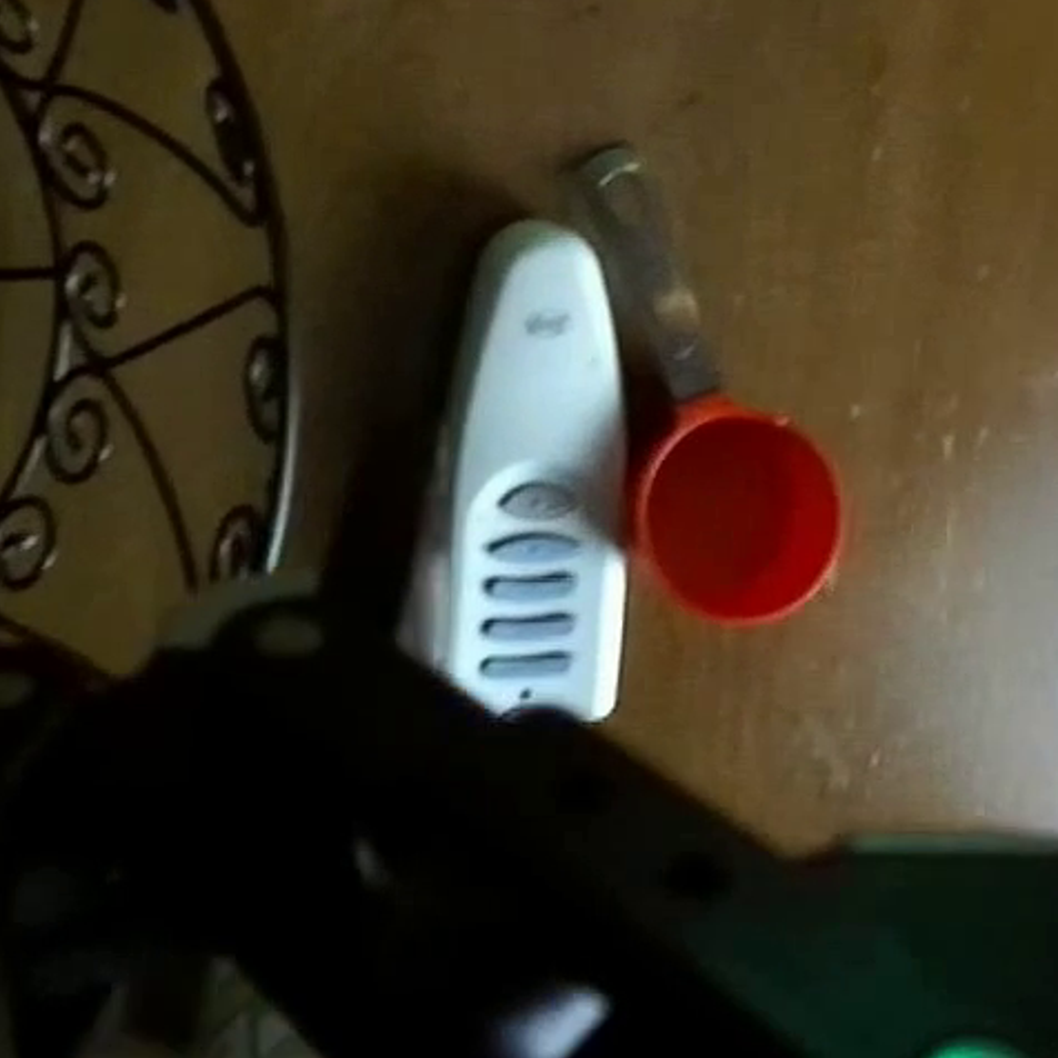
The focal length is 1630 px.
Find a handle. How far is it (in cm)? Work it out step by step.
Position in the image: (619, 203)
Endpoints: (595, 152), (704, 396)
Size in pixels = sqrt((704 - 595)**2 + (396 - 152)**2) = 267 px
True size ~ 6.7 cm
Depth = focal length * true size / size in pixels = 1630 * 6.7 / 267 = 40.9 cm
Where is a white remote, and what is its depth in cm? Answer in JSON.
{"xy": [521, 559], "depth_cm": 40.6}
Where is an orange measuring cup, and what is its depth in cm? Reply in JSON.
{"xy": [739, 492], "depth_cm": 40.6}
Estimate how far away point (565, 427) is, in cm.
40.1
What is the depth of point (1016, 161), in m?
0.444
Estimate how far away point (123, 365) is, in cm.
39.2
